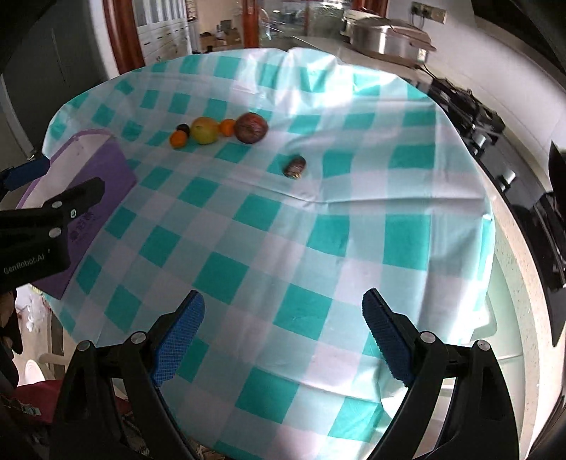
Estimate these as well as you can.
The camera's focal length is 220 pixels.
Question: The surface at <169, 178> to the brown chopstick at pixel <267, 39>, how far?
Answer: No brown chopstick in view, so I can't say.

Question: Do you see a checked cloth anywhere? Yes or no?
Answer: Yes

